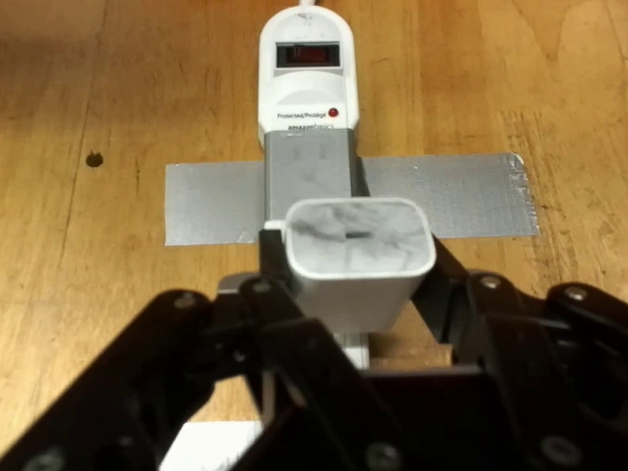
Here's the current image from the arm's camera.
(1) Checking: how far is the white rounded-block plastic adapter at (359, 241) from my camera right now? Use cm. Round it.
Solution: The white rounded-block plastic adapter at (359, 241) sits about 14 cm away.
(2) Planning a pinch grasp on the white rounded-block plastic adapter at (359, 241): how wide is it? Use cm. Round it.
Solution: I'd put it at 4 cm.
